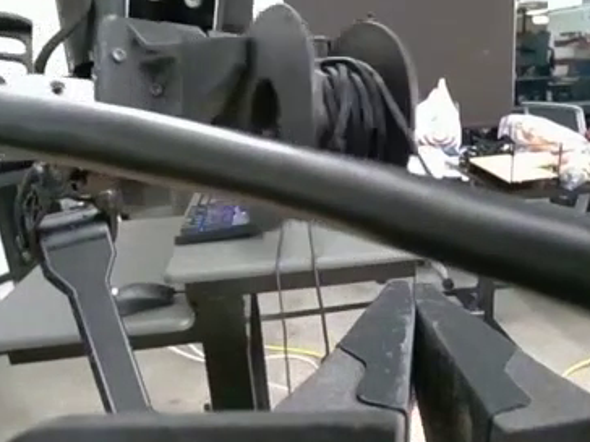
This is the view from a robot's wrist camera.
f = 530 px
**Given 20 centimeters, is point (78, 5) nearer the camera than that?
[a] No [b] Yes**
[a] No

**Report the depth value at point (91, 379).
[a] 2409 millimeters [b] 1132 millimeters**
[a] 2409 millimeters

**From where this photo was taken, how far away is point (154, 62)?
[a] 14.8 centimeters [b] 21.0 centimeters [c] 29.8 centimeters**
[b] 21.0 centimeters

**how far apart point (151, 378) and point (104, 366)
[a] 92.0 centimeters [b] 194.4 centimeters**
[b] 194.4 centimeters

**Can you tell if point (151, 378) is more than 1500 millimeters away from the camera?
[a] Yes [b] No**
[a] Yes

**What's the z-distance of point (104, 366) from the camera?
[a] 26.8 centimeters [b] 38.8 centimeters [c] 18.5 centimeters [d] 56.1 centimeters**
[d] 56.1 centimeters

